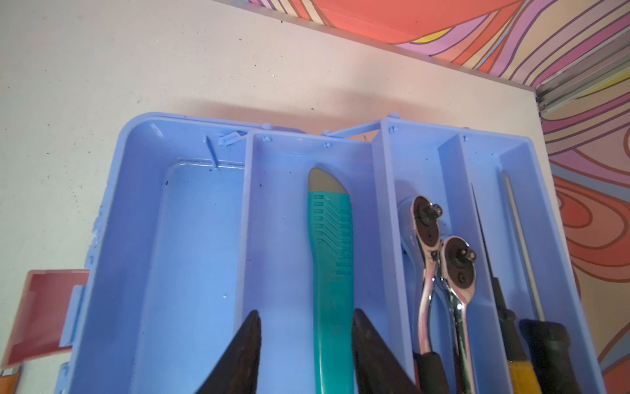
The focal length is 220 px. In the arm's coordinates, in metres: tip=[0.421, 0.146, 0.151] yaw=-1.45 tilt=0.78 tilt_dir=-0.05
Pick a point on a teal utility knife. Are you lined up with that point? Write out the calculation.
Teal utility knife: pixel (329, 199)
Spot straight below the gripper: (285, 302)
Offset right in the image ≈ 0.029 m
Offset up in the image ≈ 0.067 m
Image right, in the arm's axes = (cos(yaw), sin(yaw)) = (cos(-1.45), sin(-1.45)) = (0.121, -0.993)
Image up, in the arm's axes = (-sin(yaw), cos(yaw)) = (0.993, 0.121)
Move = offset right × image right + offset up × image up = 0.029 × (0.121, -0.993) + 0.067 × (0.993, 0.121) = (0.070, -0.021) m
New position = tip + move = (0.421, 0.146) + (0.070, -0.021) = (0.491, 0.125) m
Length of the move = √(0.070² + (-0.021)²) = 0.073 m
Lined up (within 0.02 m)? 0.073 ≥ 0.02, so no
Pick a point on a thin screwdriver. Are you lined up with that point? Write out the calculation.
Thin screwdriver: pixel (545, 335)
Spot straight below the gripper: (285, 302)
Offset right in the image ≈ 0.149 m
Offset up in the image ≈ -0.016 m
Image right, in the arm's axes = (cos(yaw), sin(yaw)) = (cos(-1.45), sin(-1.45)) = (0.121, -0.993)
Image up, in the arm's axes = (-sin(yaw), cos(yaw)) = (0.993, 0.121)
Move = offset right × image right + offset up × image up = 0.149 × (0.121, -0.993) + (-0.016) × (0.993, 0.121) = (0.002, -0.150) m
New position = tip + move = (0.421, 0.146) + (0.002, -0.150) = (0.423, -0.004) m
Length of the move = √(0.002² + (-0.150)²) = 0.150 m
Lined up (within 0.02 m)? 0.150 ≥ 0.02, so no
